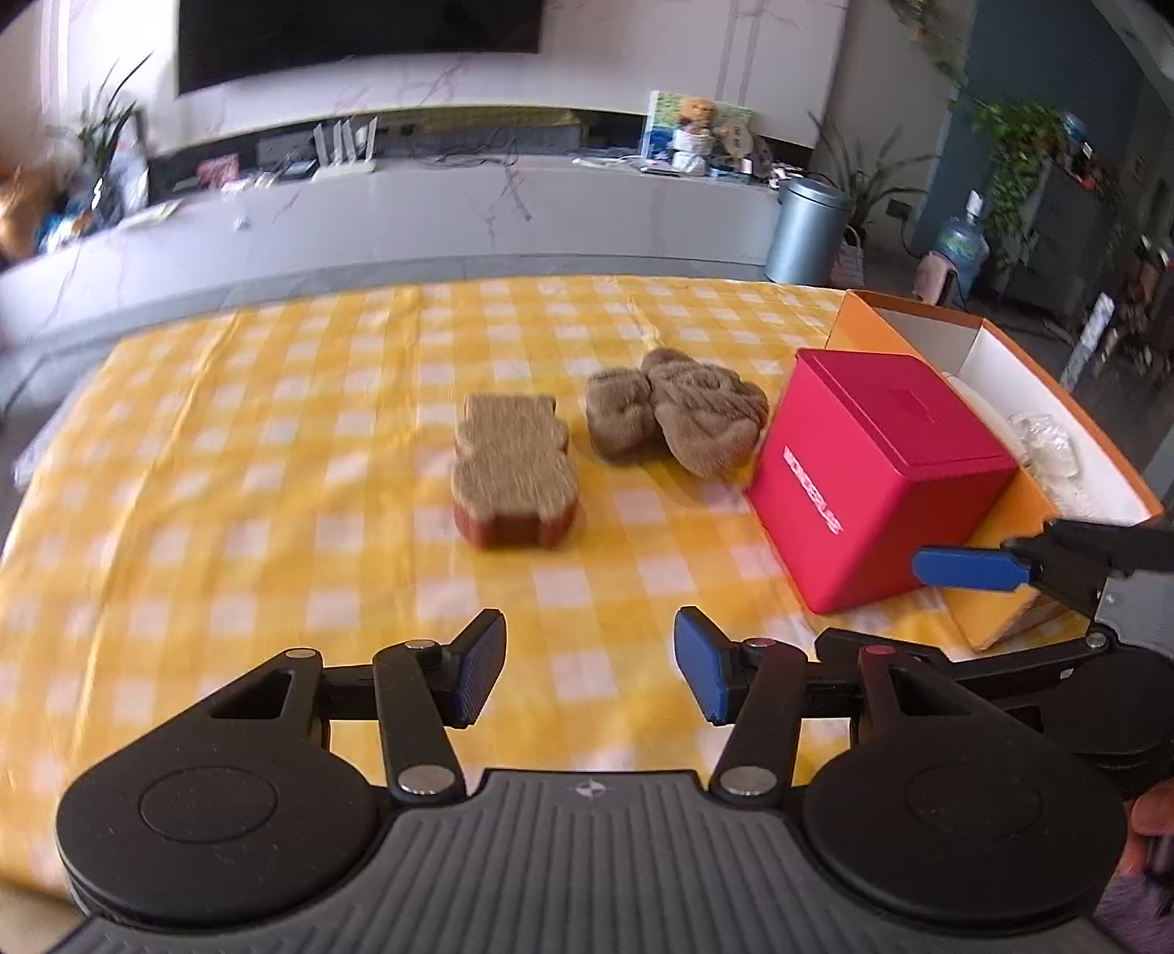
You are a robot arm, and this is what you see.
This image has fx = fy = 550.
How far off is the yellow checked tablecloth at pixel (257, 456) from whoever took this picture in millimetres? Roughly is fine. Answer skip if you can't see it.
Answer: approx. 343mm
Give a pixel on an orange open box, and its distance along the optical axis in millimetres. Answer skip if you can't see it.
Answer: (1057, 433), 346mm
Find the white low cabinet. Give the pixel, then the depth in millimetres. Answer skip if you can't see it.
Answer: (441, 205), 1452mm
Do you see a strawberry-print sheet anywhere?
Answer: no
